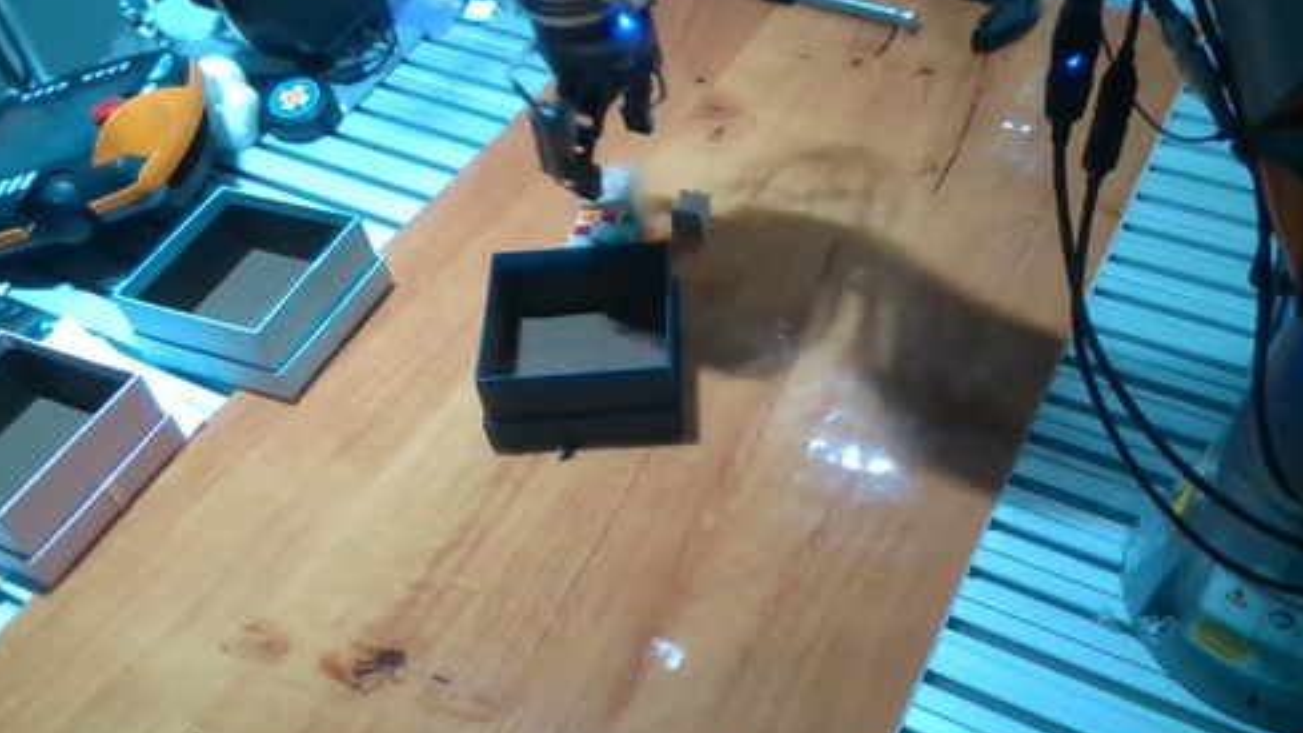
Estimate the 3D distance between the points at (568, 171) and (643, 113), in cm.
11.4
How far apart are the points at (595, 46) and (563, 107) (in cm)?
5.4
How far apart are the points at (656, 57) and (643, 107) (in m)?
0.043
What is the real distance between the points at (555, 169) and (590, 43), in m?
0.105
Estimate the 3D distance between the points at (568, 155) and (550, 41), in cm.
8.4
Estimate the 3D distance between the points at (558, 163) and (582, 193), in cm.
4.6
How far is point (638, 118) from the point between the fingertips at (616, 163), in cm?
4.3
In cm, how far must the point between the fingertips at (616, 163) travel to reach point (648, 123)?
4.3
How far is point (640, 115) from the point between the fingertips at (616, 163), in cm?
4.5
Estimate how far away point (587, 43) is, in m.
0.861
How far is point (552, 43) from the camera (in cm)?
86.9
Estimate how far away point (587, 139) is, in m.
0.926
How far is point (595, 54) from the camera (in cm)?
86.9
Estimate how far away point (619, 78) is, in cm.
93.6
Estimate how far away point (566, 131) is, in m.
0.893
